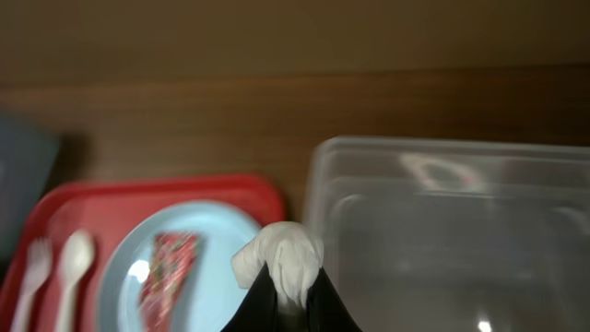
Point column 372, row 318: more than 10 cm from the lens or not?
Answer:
Yes.
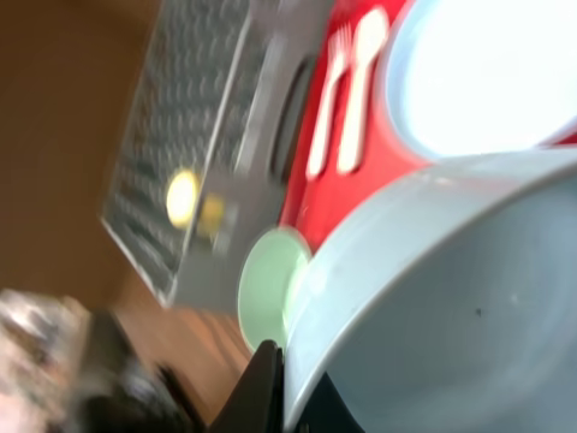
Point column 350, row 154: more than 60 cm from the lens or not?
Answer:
No.
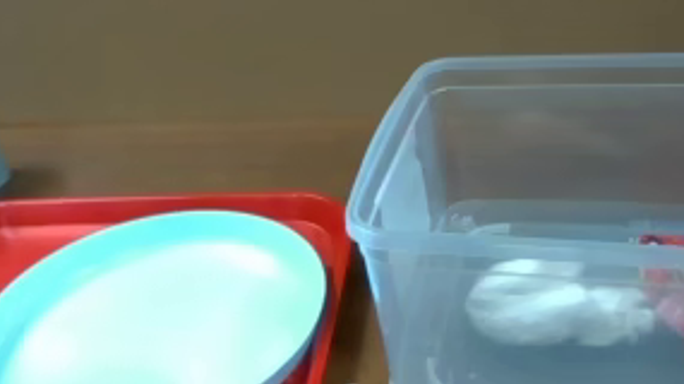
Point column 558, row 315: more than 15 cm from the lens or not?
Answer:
Yes.
